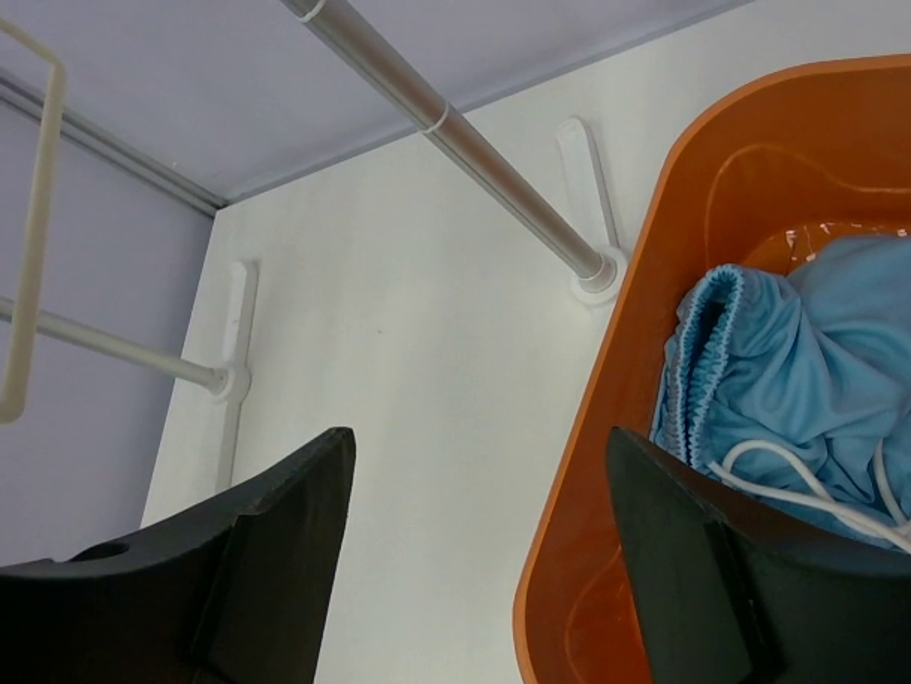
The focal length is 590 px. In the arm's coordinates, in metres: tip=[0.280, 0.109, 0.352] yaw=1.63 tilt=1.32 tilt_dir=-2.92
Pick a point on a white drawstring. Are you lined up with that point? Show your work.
White drawstring: pixel (902, 535)
Spot straight below the gripper: (735, 552)
Offset right in the picture ≈ 0.097 m
Offset up in the picture ≈ -0.004 m
Picture right, in the arm's axes = (cos(yaw), sin(yaw)) = (cos(1.63), sin(1.63)) = (-0.059, 0.998)
Picture up, in the arm's axes = (-sin(yaw), cos(yaw)) = (-0.998, -0.059)
Move = offset right × picture right + offset up × picture up = 0.097 × (-0.059, 0.998) + (-0.004) × (-0.998, -0.059) = (-0.002, 0.097) m
New position = tip + move = (0.280, 0.109) + (-0.002, 0.097) = (0.278, 0.206) m
Distance to move = √((-0.002)² + 0.097²) = 0.097 m
Lined up (within 0.02 m)? 0.097 ≥ 0.02, so no
